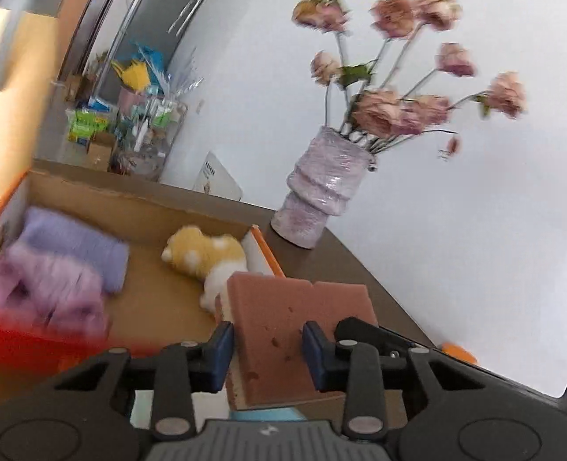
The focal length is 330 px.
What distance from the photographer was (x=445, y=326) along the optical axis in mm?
617

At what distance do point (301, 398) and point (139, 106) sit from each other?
2.312 metres

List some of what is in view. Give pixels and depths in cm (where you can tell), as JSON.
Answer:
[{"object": "light blue plush", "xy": [264, 415]}, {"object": "red cardboard box", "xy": [140, 201], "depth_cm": 39.0}, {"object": "brown sponge", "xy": [299, 307], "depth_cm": 15.4}]

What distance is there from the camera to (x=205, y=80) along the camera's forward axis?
184.0 cm

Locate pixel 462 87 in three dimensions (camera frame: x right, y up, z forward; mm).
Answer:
(426, 343, 648)

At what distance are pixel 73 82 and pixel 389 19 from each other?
3801 millimetres

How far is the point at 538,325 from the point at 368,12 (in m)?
1.042

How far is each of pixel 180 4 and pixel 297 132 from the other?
7.245 feet

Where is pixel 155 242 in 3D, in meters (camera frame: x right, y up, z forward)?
(-0.173, -0.016, 0.426)

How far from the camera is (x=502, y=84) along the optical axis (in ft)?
1.423

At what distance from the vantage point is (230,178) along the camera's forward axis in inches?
53.78

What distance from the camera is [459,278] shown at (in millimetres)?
615

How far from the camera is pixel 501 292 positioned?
1.768 ft

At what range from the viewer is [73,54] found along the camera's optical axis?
322.6cm

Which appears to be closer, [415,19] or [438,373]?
[438,373]

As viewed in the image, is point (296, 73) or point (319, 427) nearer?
point (319, 427)

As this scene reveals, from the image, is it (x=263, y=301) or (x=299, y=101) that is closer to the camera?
(x=263, y=301)

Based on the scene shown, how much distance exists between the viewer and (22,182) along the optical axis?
0.285 m
